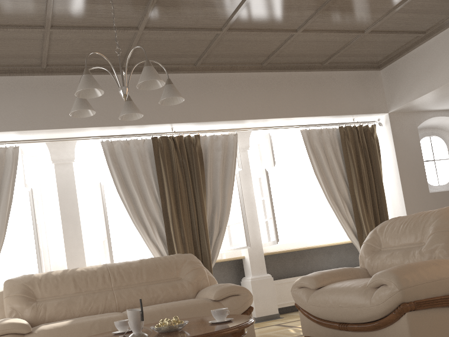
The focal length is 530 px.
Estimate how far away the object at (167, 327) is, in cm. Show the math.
Edge pixels: (151, 329), (188, 322)
Physical size ≈ 21.8 cm
Apparent size = sqrt((188 - 151)^2 + (329 - 322)^2) = 38 px
Depth = focal length * physical size / apparent size = 530 * 21.8 / 38 = 304.1 cm
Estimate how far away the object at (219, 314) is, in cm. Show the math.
Edge pixels: (210, 311), (229, 311)
Physical size ≈ 11.0 cm
Apparent size = 229 - 210 = 19 px
Depth = focal length * physical size / apparent size = 530 * 11.0 / 19 = 306.8 cm
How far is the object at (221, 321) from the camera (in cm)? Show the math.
Edge pixels: (208, 322), (233, 319)
Physical size ≈ 14.9 cm
Apparent size = sqrt((233 - 208)^2 + (322 - 319)^2) = 25 px
Depth = focal length * physical size / apparent size = 530 * 14.9 / 25 = 315.9 cm
